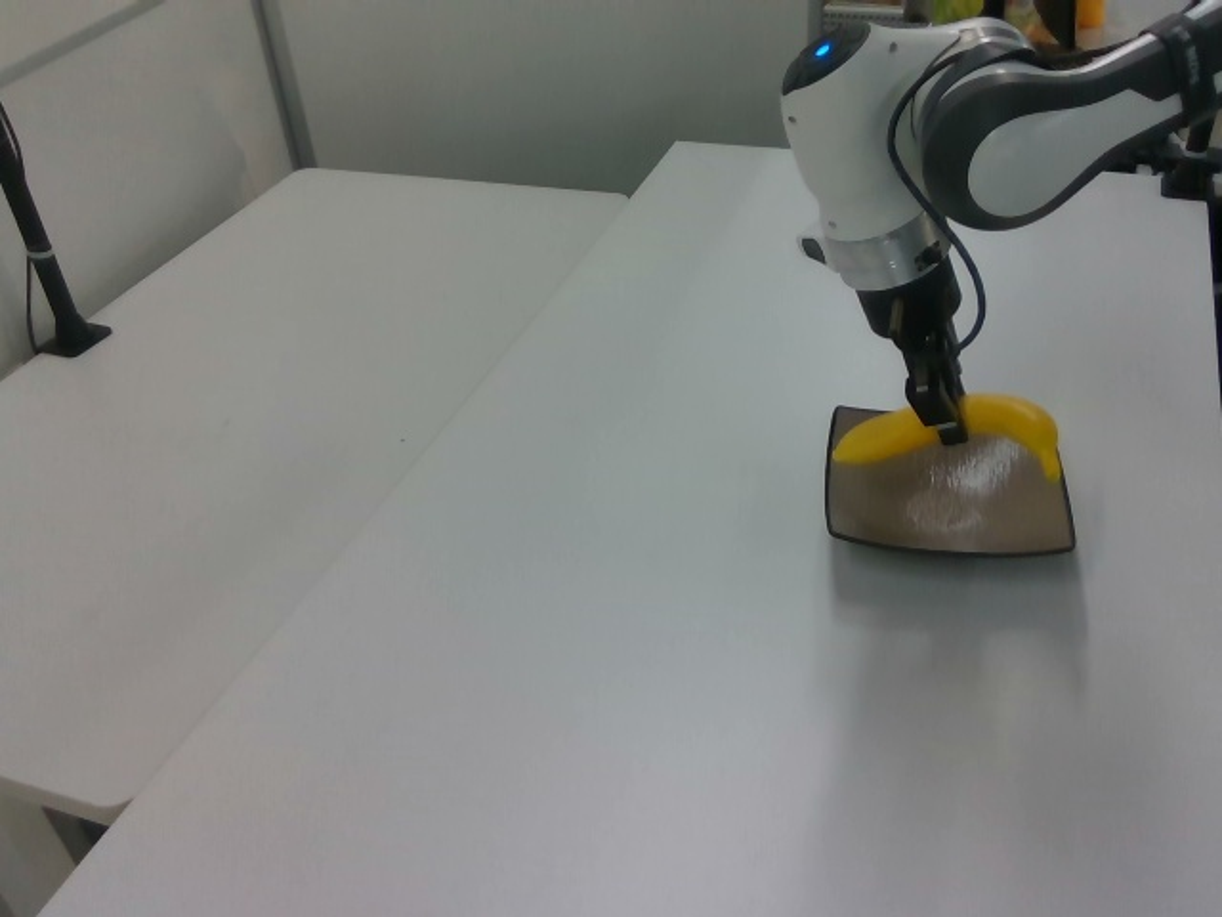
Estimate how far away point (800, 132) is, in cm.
82.7
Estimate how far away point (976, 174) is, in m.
0.737
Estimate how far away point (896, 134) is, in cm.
82.1
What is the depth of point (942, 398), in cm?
92.4
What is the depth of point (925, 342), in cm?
92.3
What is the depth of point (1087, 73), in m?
0.725
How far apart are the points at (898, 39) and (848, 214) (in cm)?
12.5
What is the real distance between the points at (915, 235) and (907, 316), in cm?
7.2
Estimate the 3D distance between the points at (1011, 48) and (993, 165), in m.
0.108
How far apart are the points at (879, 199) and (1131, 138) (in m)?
0.173
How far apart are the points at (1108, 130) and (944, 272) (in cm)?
18.9
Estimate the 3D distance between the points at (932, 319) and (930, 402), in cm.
6.8
